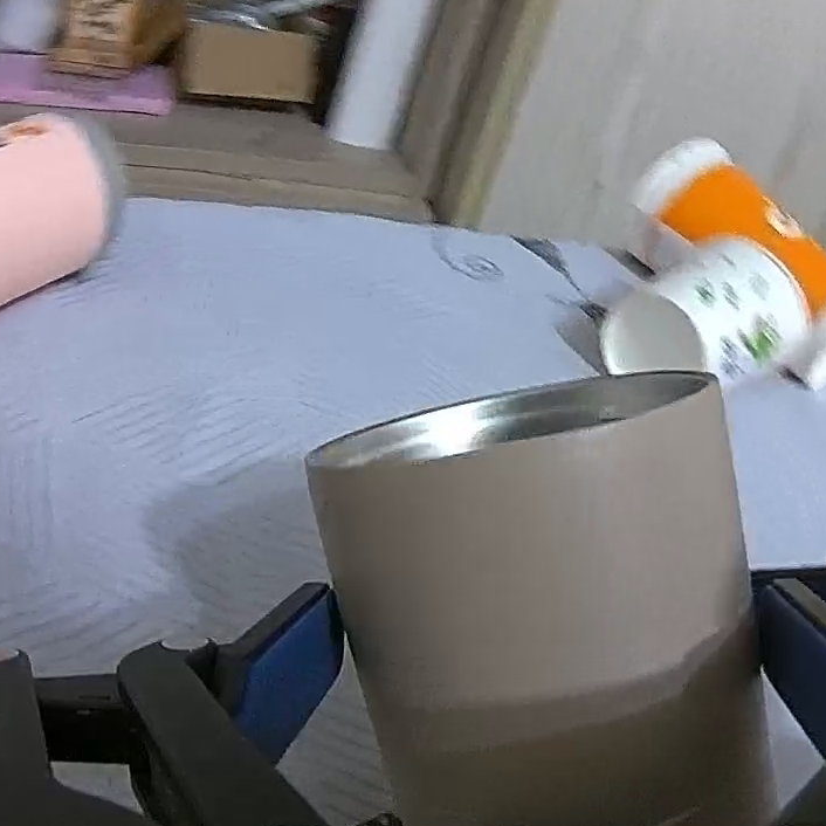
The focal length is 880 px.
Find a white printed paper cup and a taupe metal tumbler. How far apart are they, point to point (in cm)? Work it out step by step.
White printed paper cup: pixel (709, 317), depth ≈ 34.6 cm
Taupe metal tumbler: pixel (534, 563), depth ≈ 11.7 cm
Difference in the image plane ≈ 8.7 cm
Depth difference = 34.6 − 11.7 = 22.9 cm
Distance = √(difference in the image plane² + depth difference²) = √(8.7² + 22.9²) = 24.5 cm
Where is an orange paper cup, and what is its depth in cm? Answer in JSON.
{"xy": [731, 204], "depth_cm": 44.7}
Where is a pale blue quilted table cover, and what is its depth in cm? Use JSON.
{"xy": [7, 434], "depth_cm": 22.1}
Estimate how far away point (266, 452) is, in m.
0.260
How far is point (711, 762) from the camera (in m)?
0.119
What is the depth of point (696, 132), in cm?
71.4
